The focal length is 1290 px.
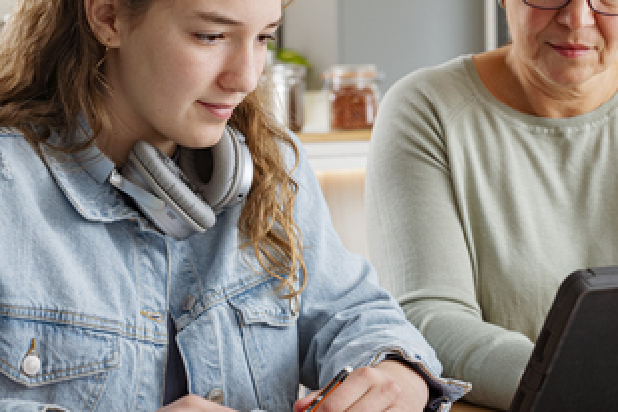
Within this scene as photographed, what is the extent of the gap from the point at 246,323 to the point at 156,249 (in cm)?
12

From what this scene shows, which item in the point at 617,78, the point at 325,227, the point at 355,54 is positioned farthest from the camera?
the point at 355,54

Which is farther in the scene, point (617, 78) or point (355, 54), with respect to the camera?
point (355, 54)

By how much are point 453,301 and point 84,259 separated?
467 millimetres

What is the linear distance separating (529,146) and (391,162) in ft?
0.61

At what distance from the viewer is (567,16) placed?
1564mm

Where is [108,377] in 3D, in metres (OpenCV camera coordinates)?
(-0.19, 0.16, 1.25)

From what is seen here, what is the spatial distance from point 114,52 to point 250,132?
18 cm

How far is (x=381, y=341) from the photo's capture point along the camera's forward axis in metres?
1.27

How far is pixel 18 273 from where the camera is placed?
47.6 inches

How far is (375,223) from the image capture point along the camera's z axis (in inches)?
64.7

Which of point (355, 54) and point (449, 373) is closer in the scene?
point (449, 373)

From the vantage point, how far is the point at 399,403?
3.71 feet

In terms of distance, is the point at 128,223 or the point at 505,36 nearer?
the point at 128,223

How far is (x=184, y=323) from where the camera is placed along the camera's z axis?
1303mm

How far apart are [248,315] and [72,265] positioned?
19 cm

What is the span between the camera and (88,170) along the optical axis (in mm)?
1273

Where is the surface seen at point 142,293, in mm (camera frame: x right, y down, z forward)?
(-160, 84, 1281)

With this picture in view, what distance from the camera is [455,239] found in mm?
1582

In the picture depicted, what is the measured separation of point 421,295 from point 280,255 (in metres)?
0.22

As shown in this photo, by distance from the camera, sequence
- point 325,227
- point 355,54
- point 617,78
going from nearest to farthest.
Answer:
point 325,227 → point 617,78 → point 355,54

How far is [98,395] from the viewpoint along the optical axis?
125 cm

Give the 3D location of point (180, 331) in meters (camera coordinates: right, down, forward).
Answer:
(-0.13, 0.12, 1.30)
